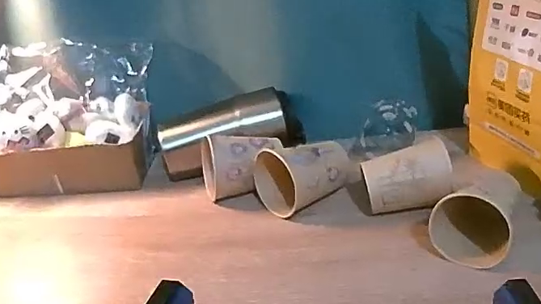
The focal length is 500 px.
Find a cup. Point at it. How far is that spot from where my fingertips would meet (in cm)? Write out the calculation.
Where the fingertips would meet: pixel (348, 289), depth ≈ 12.9 cm
Cup: pixel (298, 175), depth ≈ 47.4 cm
Ahead = object depth − fingertip depth = 47.4 − 12.9 = 34.5 cm
Right of the fingertips ≈ -4.4 cm
Down from the fingertips ≈ -1.4 cm
Distance = √(ahead² + right² + down²) = √(34.5² + (-4.4)² + (-1.4)²) = 34.8 cm
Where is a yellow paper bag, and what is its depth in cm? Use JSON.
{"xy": [536, 85], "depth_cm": 45.2}
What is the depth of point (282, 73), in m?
0.639
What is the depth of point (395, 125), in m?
0.676
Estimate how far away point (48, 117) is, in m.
0.531
